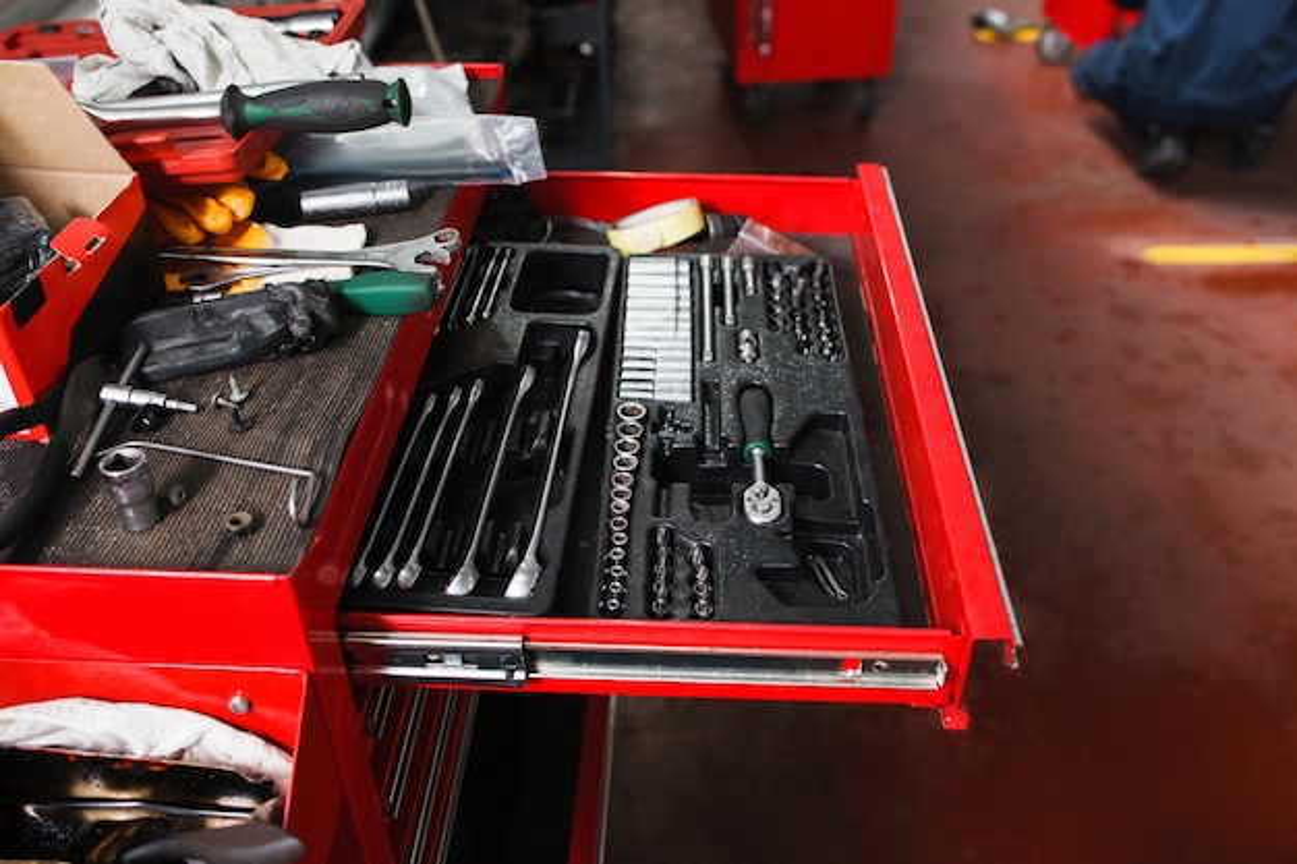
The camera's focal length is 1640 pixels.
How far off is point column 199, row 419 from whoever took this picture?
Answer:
Roughly 1.096 m.
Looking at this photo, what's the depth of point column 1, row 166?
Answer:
About 1.179 m from the camera.
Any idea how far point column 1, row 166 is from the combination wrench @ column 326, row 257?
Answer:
0.238 m
